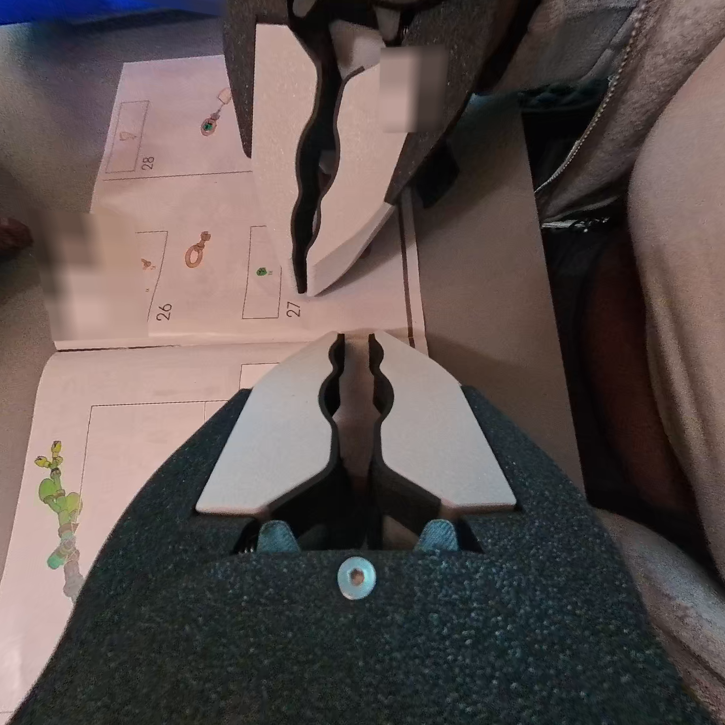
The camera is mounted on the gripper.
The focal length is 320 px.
Work out how far point column 275, row 324 is from the camera's viewpoint. No need to be exact. Reply in plain English.
=> The depth is 0.15 meters.
How much distance separates the camera from point column 708, row 325? No need to be exact. Reply in plain English.
=> About 0.12 meters from the camera.
Say the depth of point column 208, row 84. No need to be exact. Reply in plain English.
=> About 0.19 meters.
Point column 155, row 291 is how far from the camera? No need to be exact. Reply in plain English.
=> Roughly 0.16 meters from the viewpoint.
Length of the straight line joining point column 155, row 291 and point column 550, row 518? No need to be exact. Reply in plain English.
=> 0.18 meters
If you measured straight from point column 352, row 528 to point column 275, row 324 with a ruler, what would you get? No need to be exact. Reply in plain English.
=> 0.10 meters or so.
